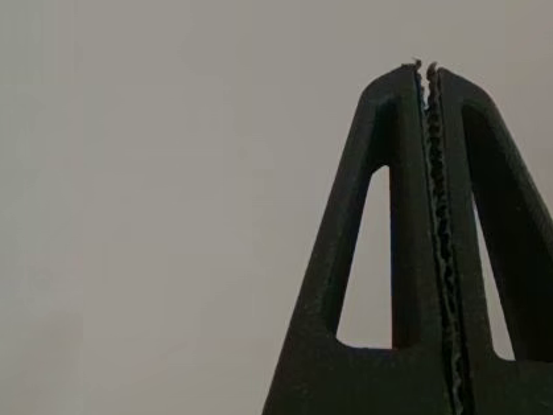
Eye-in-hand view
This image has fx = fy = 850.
<question>Give an estimate of the distance between the spot at x=58, y=276 and the spot at x=166, y=123. Answer in millimetres.</question>
<answer>94 millimeters.</answer>
<question>closest to cam between the spot at x=166, y=123 and the spot at x=145, y=315?</question>
<answer>The spot at x=166, y=123.</answer>
<question>Quick one: depth of the spot at x=256, y=311, in millimetres?</question>
<answer>438 millimeters.</answer>
<question>In three-dimensional space, how far apart are the spot at x=541, y=45 and the spot at x=256, y=311, in millimetres?</question>
<answer>194 millimeters.</answer>
<question>How far is the spot at x=53, y=366 from where the picture was taken, in millimetres?</question>
<answer>422 millimeters.</answer>
<question>How far does the camera sit from the spot at x=58, y=276, in millimetres?</question>
<answer>363 millimeters.</answer>
